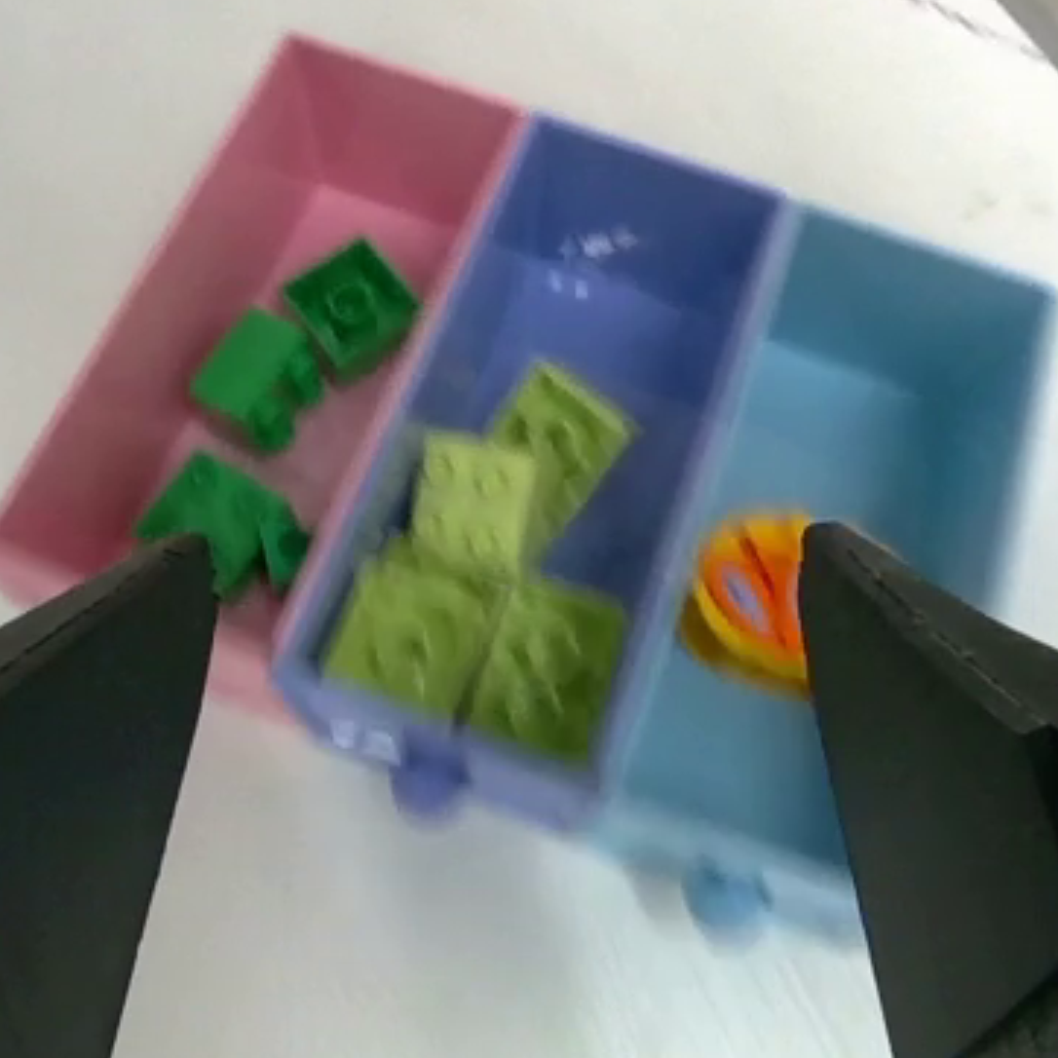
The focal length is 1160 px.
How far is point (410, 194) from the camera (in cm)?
36.9
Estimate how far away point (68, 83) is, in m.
0.402
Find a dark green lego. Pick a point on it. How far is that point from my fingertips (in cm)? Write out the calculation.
Where the fingertips would meet: pixel (506, 555), depth ≈ 14.9 cm
Dark green lego: pixel (349, 296), depth ≈ 34.5 cm
Ahead = object depth − fingertip depth = 34.5 − 14.9 = 19.6 cm
Right of the fingertips ≈ -5.4 cm
Down from the fingertips ≈ -5.2 cm
Distance = √(ahead² + right² + down²) = √(19.6² + (-5.4)² + (-5.2)²) = 21.0 cm
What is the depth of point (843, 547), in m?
0.133
